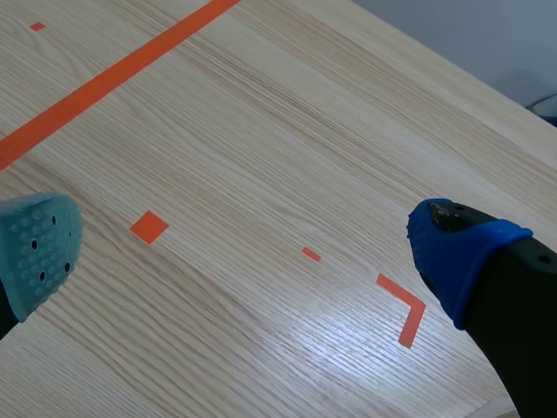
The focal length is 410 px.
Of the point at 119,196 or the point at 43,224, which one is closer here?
the point at 43,224

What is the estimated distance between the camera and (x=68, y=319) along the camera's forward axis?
9.54 inches

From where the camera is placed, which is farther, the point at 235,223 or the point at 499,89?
the point at 499,89

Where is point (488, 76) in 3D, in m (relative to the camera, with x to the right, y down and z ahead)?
(0.712, -0.449, 1.338)

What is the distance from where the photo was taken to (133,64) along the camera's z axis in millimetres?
350

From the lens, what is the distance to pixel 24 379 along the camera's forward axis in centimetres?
22.3

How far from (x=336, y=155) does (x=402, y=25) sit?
1.010 meters

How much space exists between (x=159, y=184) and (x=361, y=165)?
0.178 metres

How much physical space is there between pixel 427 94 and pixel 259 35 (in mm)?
193

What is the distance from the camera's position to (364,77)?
424 mm

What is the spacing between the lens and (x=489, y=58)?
1274mm

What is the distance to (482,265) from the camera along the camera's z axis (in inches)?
3.42

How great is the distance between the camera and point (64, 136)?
0.299m

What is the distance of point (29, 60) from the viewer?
0.323 metres

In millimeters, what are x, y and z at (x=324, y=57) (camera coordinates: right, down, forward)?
(49, -162, 423)

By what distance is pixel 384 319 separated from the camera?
29.8 cm

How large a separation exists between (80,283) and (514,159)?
425 mm

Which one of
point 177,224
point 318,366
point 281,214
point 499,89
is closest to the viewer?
point 318,366

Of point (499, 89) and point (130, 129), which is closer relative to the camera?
point (130, 129)

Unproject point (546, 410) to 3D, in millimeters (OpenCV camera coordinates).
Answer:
(48, 36, 72)

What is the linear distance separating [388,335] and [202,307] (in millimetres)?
135

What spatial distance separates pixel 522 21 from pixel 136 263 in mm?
1333

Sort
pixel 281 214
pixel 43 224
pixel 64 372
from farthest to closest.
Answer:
1. pixel 281 214
2. pixel 64 372
3. pixel 43 224
